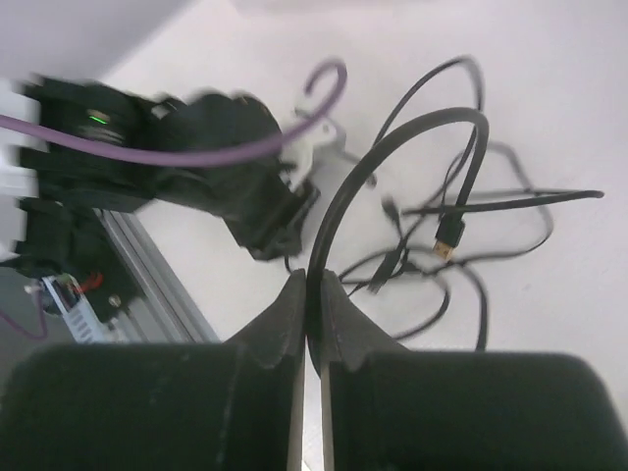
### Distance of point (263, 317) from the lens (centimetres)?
approx. 9.7 cm

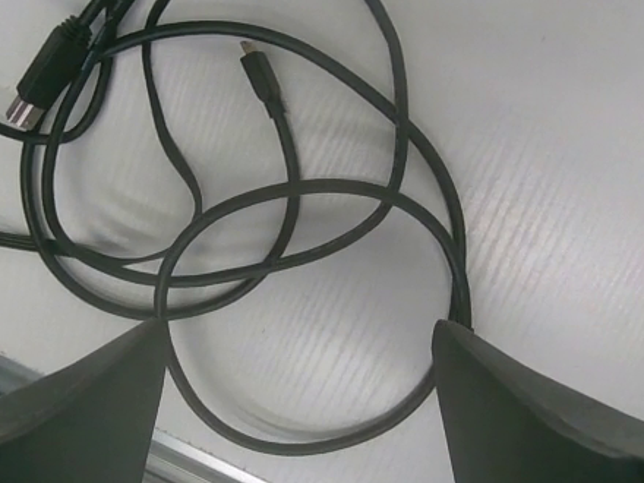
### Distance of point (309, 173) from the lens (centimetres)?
approx. 25.5 cm

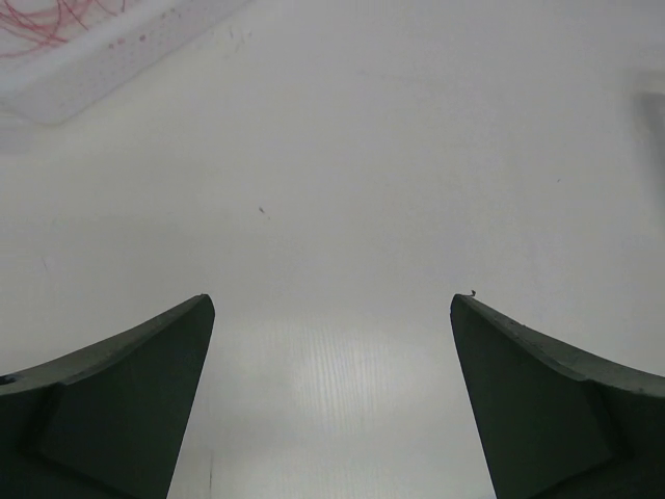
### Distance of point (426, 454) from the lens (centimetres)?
approx. 36.3 cm

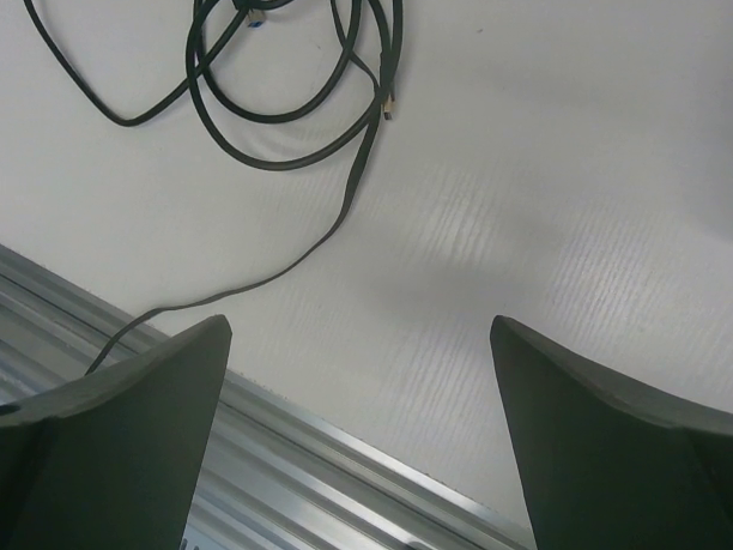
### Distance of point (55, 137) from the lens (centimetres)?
approx. 35.6 cm

